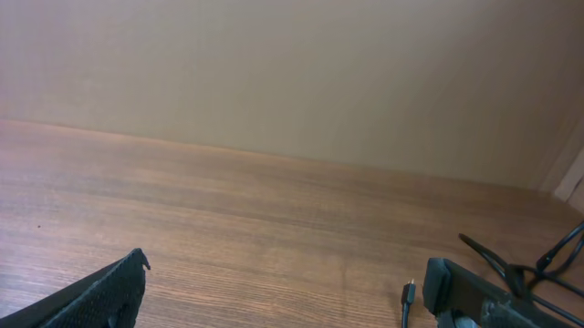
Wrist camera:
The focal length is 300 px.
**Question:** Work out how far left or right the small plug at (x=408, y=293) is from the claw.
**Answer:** Right 0.125 m

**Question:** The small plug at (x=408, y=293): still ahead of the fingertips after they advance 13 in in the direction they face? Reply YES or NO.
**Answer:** NO

